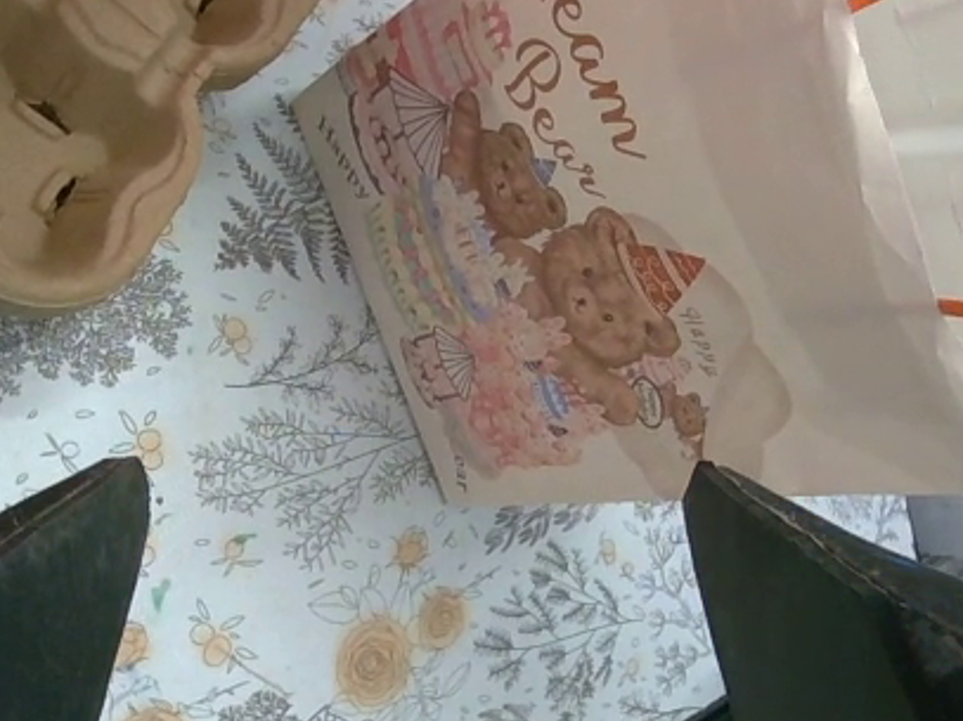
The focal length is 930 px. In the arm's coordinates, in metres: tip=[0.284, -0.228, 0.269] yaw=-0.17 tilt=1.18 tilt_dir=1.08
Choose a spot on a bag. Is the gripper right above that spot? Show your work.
Bag: pixel (642, 232)
Spot straight below the gripper: (17, 522)
Error right in the picture ≈ 0.138 m
Error up in the picture ≈ 0.091 m
Picture right, in the arm's axes = (cos(yaw), sin(yaw)) = (cos(-0.17), sin(-0.17)) = (0.986, -0.169)
Picture up, in the arm's axes = (-sin(yaw), cos(yaw)) = (0.169, 0.986)
Move = error right * picture right + error up * picture up = 0.138 * (0.986, -0.169) + 0.091 * (0.169, 0.986) = (0.151, 0.066) m
Goal = tip + move = (0.284, -0.228) + (0.151, 0.066) = (0.435, -0.162) m
Distance to move = sqrt(0.151^2 + 0.066^2) = 0.165 m
Lined up (within 0.02 m)? 0.165 >= 0.02, so no
